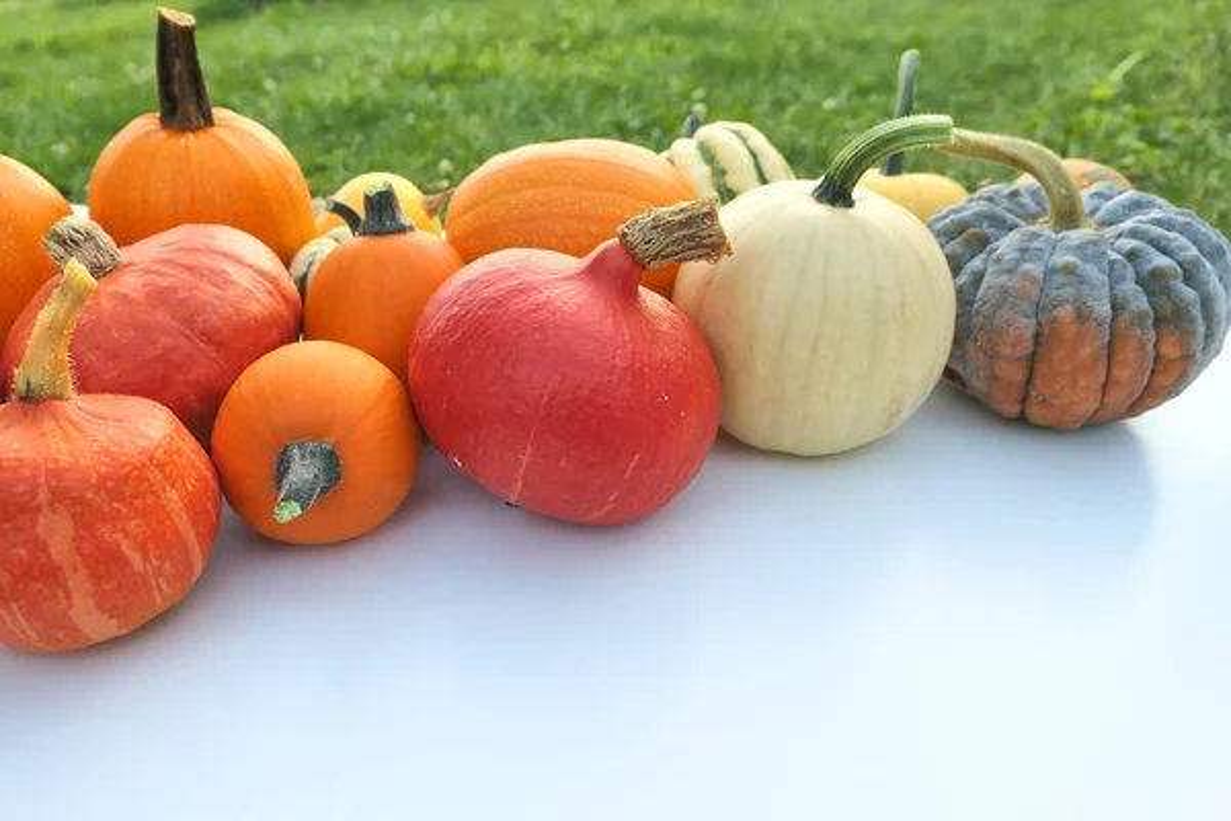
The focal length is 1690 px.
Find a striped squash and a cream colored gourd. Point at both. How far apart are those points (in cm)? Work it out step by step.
Striped squash: at (727, 159), depth ≈ 119.0 cm
Cream colored gourd: at (827, 304), depth ≈ 95.2 cm
Gap across the image ≈ 12.4 cm
Depth gap = 119.0 − 95.2 = 23.8 cm
Total distance = √(gap across the image² + depth gap²) = √(12.4² + 23.8²) = 26.8 cm
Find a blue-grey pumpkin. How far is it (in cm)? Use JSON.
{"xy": [1078, 292], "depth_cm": 98.6}
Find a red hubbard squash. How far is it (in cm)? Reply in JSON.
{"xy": [573, 372], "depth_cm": 89.0}
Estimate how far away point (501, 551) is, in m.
0.94
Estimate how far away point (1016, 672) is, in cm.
86.2
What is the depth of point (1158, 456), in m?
1.02
